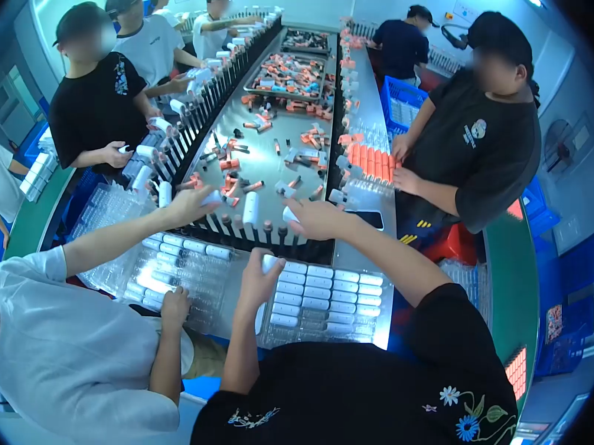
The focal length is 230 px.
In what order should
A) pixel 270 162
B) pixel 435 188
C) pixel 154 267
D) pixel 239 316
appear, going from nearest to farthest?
pixel 239 316 < pixel 154 267 < pixel 435 188 < pixel 270 162

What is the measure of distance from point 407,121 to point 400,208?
0.70 meters

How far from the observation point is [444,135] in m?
0.62

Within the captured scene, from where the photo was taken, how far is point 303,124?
0.99 metres

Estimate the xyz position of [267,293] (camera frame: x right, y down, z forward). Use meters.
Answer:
(-0.060, 0.146, 0.454)

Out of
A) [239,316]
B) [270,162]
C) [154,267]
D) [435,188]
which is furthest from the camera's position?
[270,162]

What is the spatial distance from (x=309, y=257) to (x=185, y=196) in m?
0.48

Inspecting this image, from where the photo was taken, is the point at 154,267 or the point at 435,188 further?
the point at 435,188

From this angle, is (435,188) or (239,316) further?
(435,188)

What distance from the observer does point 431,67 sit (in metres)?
1.11

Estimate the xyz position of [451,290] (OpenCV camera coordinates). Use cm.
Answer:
(25.4, 10.8, 29.7)

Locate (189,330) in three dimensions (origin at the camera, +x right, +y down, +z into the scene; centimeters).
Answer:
(-32.4, 33.0, 58.3)

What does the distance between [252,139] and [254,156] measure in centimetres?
10.2

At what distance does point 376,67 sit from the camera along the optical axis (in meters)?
1.71

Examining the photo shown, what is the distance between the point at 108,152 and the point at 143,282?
477 millimetres

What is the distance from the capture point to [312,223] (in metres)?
0.44

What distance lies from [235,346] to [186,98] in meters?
1.10

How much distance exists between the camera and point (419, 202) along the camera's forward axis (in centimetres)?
80.4

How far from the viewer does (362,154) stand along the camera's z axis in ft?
2.93

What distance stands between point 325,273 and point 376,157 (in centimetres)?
54.7

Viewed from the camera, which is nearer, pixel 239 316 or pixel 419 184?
pixel 239 316

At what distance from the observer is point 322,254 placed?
0.84m

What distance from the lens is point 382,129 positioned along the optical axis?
1.02 meters
